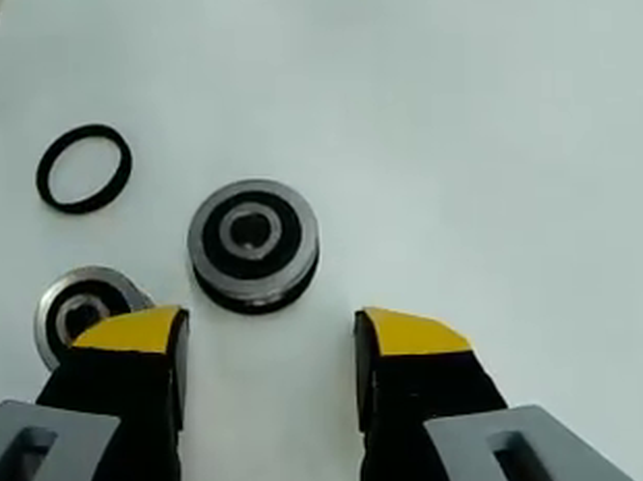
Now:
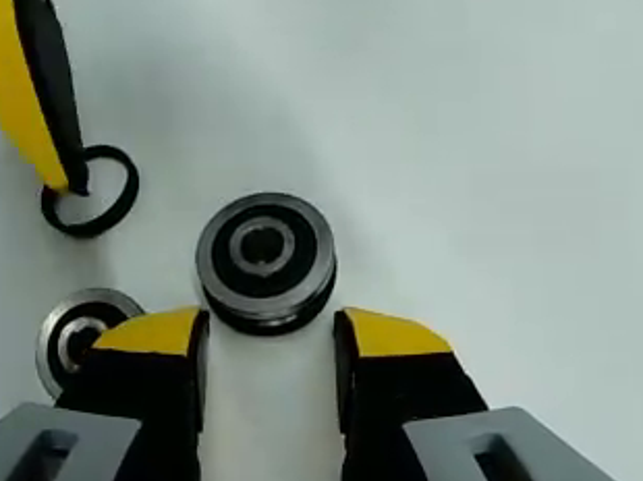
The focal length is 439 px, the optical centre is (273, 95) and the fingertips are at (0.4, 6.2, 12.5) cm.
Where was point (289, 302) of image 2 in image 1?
[275, 284]
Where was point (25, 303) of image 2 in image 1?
[22, 277]
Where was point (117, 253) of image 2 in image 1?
[111, 232]
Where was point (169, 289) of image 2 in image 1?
[161, 268]
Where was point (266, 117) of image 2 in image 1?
[255, 99]
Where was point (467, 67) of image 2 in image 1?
[454, 58]
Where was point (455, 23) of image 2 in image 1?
[444, 13]
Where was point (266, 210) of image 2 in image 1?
[254, 196]
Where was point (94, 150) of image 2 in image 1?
[86, 129]
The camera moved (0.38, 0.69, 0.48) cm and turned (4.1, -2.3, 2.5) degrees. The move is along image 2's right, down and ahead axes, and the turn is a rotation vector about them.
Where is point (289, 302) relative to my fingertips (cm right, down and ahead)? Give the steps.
Same point in image 1: (275, 284)
Lens distortion: too large to triangulate
Estimated depth ≈ 11.1 cm
Right of the camera ≈ 0.4 cm
Down from the camera ≈ 5.7 cm
Offset = (right, down, depth) - fingertips = (0.4, 5.7, 11.1) - (0.4, 6.2, 12.5) = (0.0, -0.5, -1.4) cm
Would closing now pinch that exact spot? yes
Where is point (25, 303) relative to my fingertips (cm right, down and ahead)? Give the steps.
Same point in image 1: (22, 277)
Lens distortion: too large to triangulate
Estimated depth ≈ 13.3 cm
Right of the camera ≈ -9.3 cm
Down from the camera ≈ 7.8 cm
Offset = (right, down, depth) - fingertips = (-9.3, 7.8, 13.3) - (0.4, 6.2, 12.5) = (-9.7, 1.6, 0.8) cm
Would closing now pinch that exact spot? no
